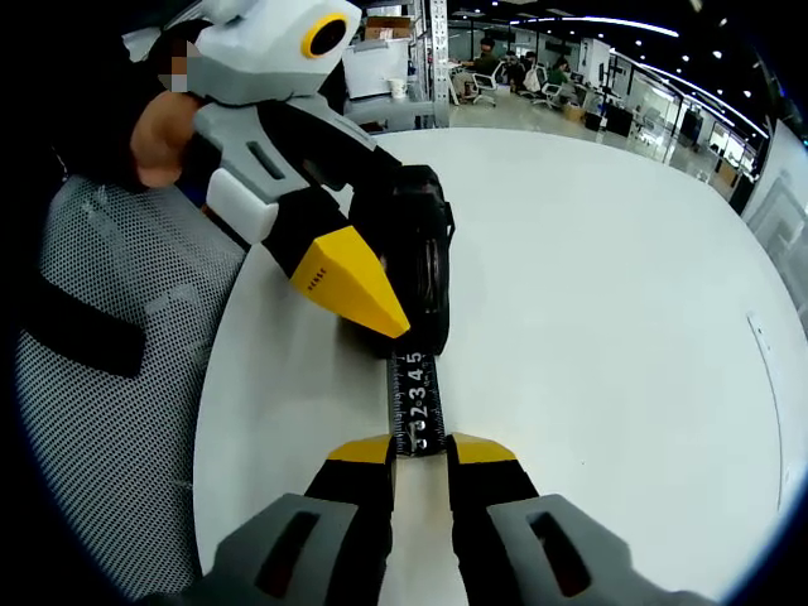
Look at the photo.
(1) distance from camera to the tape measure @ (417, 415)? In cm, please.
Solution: The camera is 11.4 cm from the tape measure @ (417, 415).
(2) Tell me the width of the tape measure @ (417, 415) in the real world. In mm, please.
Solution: 23 mm
